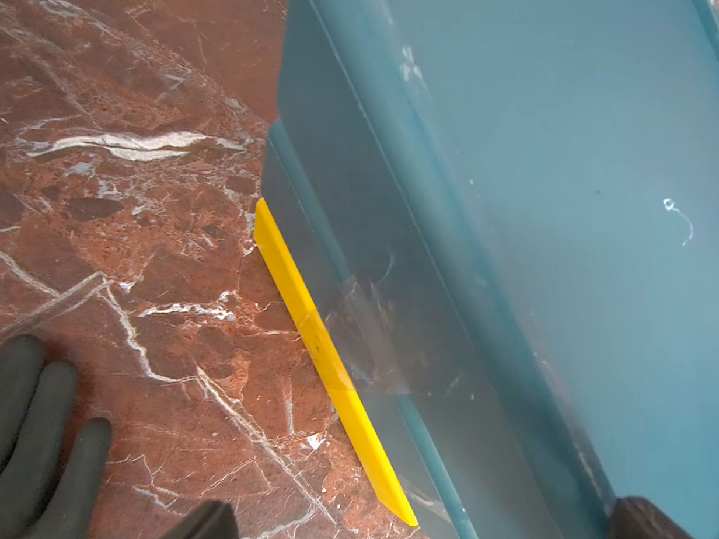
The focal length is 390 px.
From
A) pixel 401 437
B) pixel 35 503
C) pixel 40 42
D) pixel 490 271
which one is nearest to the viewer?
pixel 490 271

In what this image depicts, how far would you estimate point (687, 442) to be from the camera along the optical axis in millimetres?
105

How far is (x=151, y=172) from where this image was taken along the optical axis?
0.993ft

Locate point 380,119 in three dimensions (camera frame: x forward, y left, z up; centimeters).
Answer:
(10.0, -0.6, 3.4)

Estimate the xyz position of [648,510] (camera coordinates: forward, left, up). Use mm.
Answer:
(72, -62, -48)

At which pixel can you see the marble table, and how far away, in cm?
(45, 101), 29.6 cm

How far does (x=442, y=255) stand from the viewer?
9.7cm

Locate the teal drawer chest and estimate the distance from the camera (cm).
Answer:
(591, 221), 11.3 cm

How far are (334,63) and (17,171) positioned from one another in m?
0.265

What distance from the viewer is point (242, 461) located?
0.272 m

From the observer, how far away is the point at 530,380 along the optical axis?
0.295 feet

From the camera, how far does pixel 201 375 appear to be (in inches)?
10.99

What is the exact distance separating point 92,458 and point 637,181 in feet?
0.943

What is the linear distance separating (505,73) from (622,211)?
0.185 feet

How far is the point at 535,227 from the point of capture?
106 millimetres

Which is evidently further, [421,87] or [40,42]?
[40,42]

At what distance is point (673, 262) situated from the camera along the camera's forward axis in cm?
12.2

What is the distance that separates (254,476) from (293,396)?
5.4cm

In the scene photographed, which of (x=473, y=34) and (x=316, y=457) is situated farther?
(x=316, y=457)
